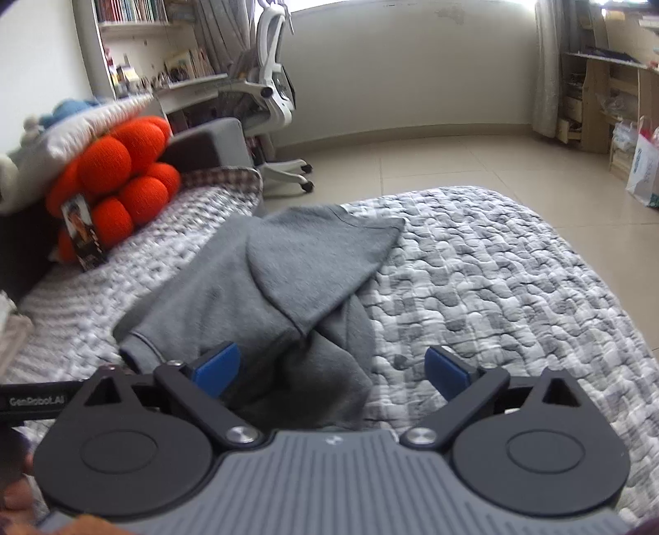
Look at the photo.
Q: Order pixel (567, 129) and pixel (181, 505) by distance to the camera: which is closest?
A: Pixel (181, 505)
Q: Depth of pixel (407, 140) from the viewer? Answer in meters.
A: 1.86 m
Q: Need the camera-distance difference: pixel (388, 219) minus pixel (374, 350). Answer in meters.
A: 0.12 m
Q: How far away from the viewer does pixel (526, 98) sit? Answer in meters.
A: 1.54 m
